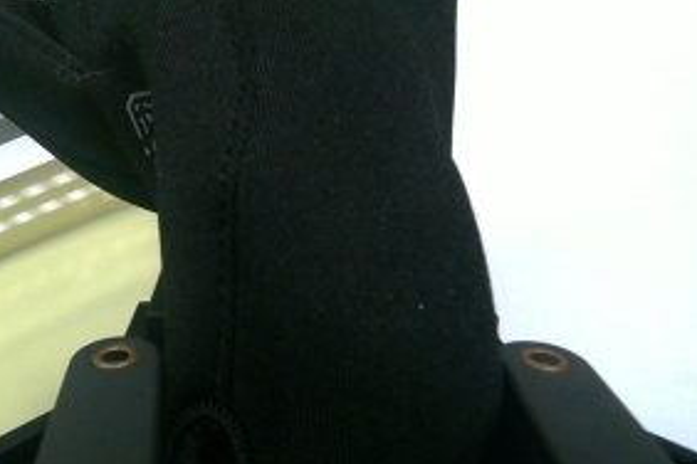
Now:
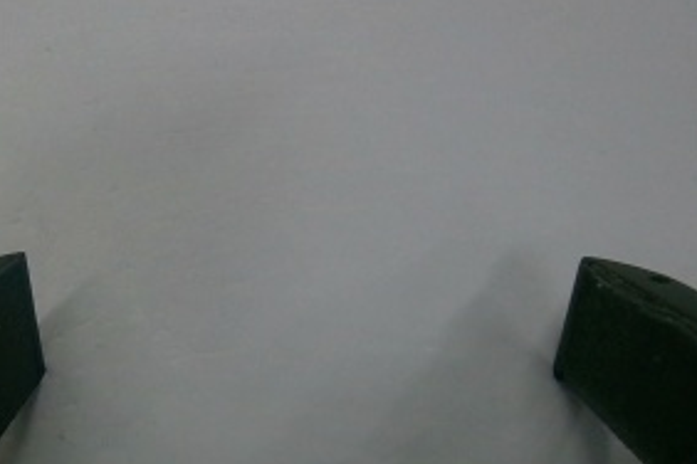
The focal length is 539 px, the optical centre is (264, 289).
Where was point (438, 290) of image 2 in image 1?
out of view
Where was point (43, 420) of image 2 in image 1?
out of view
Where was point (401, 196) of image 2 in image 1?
out of view
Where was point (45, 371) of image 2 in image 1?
out of view
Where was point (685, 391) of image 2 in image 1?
on the gripper
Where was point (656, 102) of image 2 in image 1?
out of view
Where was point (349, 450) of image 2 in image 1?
out of view
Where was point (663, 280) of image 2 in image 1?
on the gripper
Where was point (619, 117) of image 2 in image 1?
out of view
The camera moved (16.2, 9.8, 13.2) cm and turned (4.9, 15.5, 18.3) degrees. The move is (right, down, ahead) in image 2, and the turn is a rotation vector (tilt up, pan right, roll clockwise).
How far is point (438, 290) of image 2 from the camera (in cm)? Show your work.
In image 1: out of view, so can't triangulate
Depth: about 10.5 cm
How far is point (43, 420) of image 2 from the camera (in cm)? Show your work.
In image 1: out of view, so can't triangulate
Depth: about 9.3 cm
